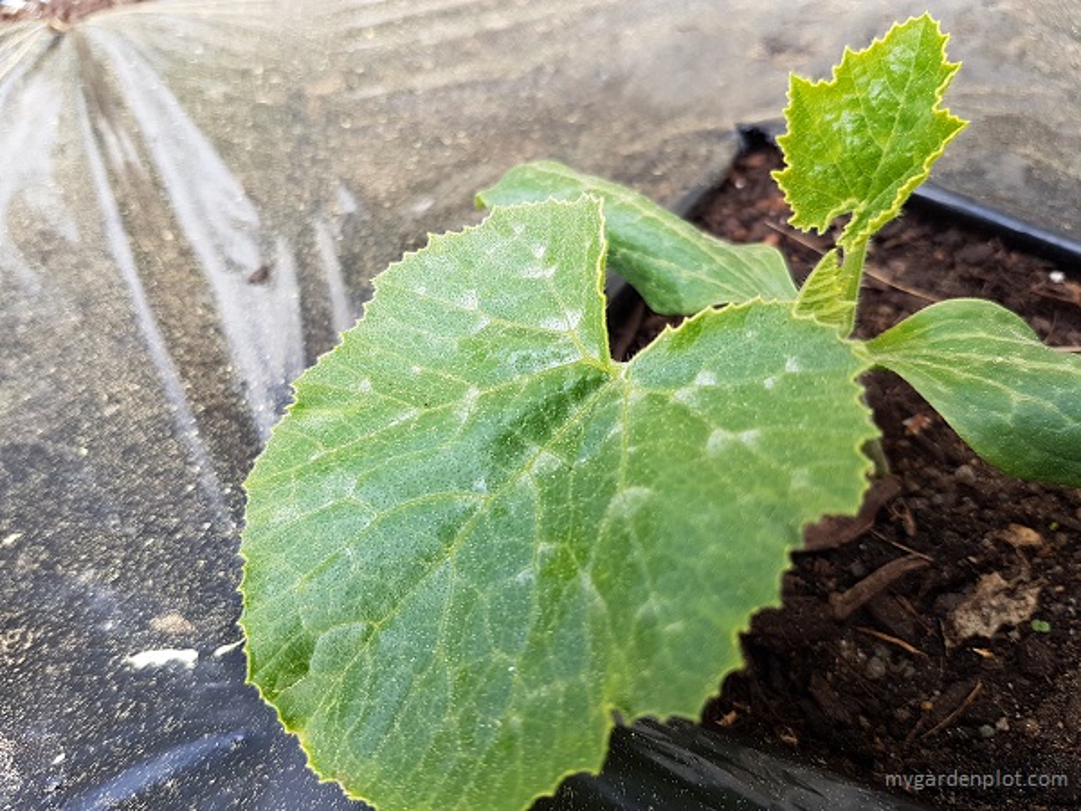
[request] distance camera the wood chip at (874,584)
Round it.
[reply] That's 10 in.
